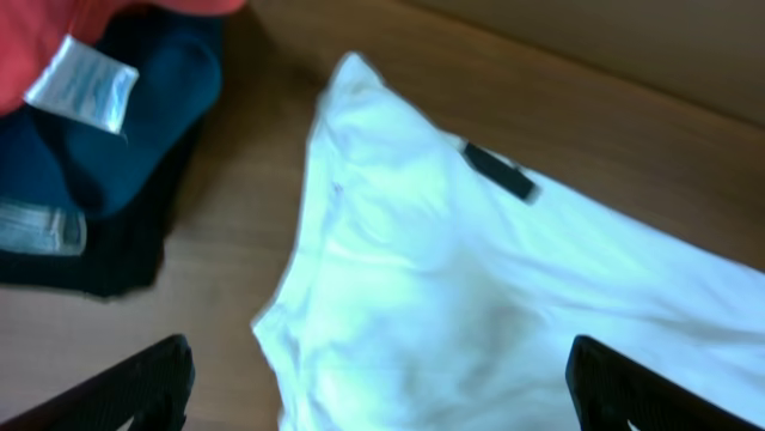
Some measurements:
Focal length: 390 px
**Question:** Which border of the frame, right or left, lies nearest the garment seen at (75, 168)?
(1) left (2) right
**Answer:** 1

**Question:** In a selfie-style mirrored version of this photo, is the garment seen at (75, 168) on the left side?
(1) no (2) yes
**Answer:** 1

